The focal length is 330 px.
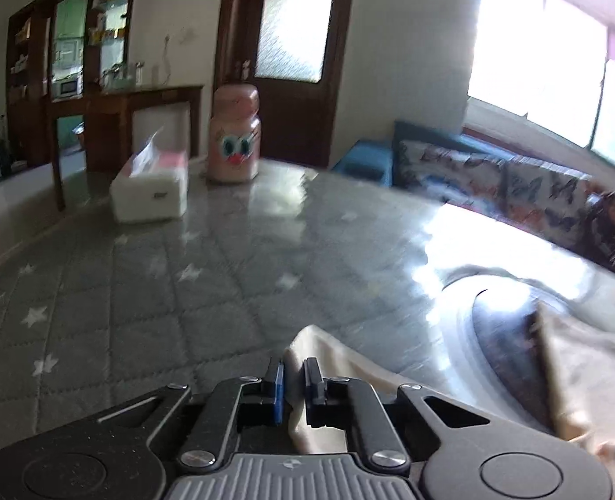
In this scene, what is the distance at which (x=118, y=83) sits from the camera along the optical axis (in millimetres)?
1830

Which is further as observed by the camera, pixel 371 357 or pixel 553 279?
pixel 553 279

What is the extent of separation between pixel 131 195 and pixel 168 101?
1.79 m

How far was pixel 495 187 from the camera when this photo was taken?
1627 mm

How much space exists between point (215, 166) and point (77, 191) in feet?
7.72

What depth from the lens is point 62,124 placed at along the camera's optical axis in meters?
2.71

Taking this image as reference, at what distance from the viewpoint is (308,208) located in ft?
1.46

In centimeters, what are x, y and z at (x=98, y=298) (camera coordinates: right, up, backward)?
(-17.6, -3.7, -23.2)

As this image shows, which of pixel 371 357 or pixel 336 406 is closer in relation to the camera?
pixel 336 406

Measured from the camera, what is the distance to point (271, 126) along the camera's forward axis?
2.23 metres

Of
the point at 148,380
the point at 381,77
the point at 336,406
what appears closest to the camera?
the point at 336,406

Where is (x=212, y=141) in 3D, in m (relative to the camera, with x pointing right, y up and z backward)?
(-0.145, 0.172, -0.475)

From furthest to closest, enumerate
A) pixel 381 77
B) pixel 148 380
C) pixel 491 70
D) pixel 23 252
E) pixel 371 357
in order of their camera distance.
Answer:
pixel 491 70
pixel 381 77
pixel 23 252
pixel 371 357
pixel 148 380

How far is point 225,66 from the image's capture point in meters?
2.02

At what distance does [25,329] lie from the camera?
18.4 cm

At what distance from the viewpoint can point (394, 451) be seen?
0.198 ft

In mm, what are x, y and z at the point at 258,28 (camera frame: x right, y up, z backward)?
(-334, 1654, -1997)

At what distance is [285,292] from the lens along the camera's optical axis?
0.912ft

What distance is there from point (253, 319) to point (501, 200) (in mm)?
1844

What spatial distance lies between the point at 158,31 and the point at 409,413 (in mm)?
2728

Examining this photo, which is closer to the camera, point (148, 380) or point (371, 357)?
point (148, 380)

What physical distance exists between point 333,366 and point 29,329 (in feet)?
0.79

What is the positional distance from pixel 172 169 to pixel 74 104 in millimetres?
1826
